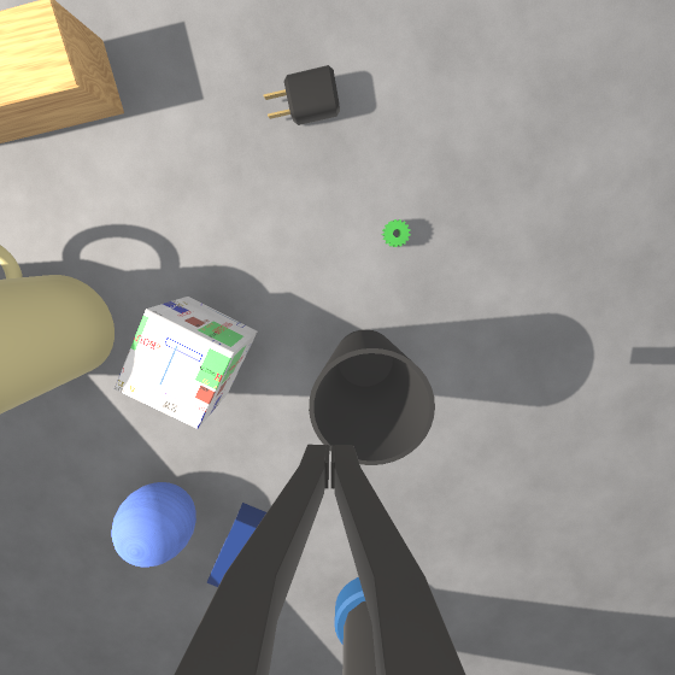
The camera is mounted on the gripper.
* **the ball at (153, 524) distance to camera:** 30.5cm.
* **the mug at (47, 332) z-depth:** 25.8cm.
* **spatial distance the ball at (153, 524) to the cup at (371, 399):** 20.2cm.
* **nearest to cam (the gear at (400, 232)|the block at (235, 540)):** The gear.
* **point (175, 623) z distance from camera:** 40.2cm.
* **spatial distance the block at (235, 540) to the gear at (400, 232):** 30.6cm.
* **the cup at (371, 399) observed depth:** 30.7cm.
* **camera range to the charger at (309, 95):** 26.2cm.
